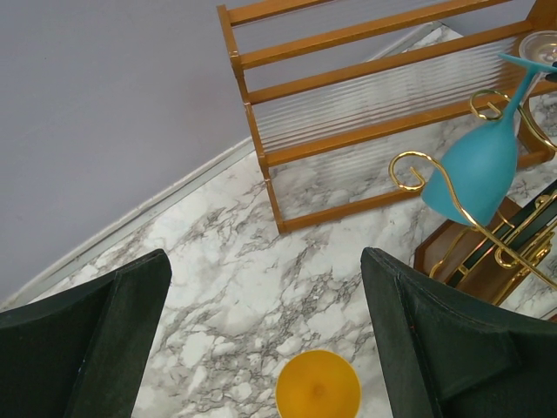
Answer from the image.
What forward distance along the tool axis separates the fingertips from the wooden rack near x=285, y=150? 296 mm
Determine the left-right offset of the wooden rack from the fingertips. Right: 15 mm
